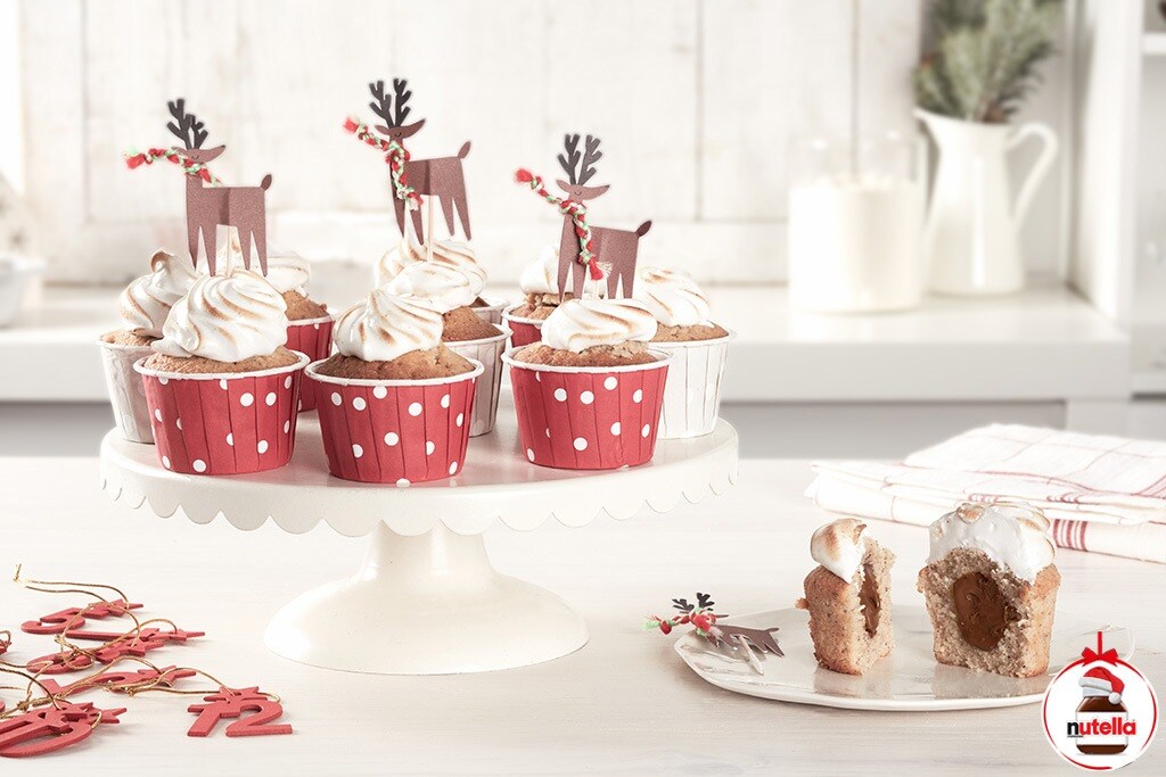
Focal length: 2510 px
As for the white ceramic pitcher at column 978, row 204 and the white ceramic plate at column 892, row 672, the farther away is the white ceramic pitcher.
The picture puts the cupcake at column 224, row 378 at a depth of 1.037 metres.
Measured in 3D, the distance from the white ceramic pitcher at column 978, row 204 to the red polka dot cupcake liner at column 395, row 427 is 1.119 metres.
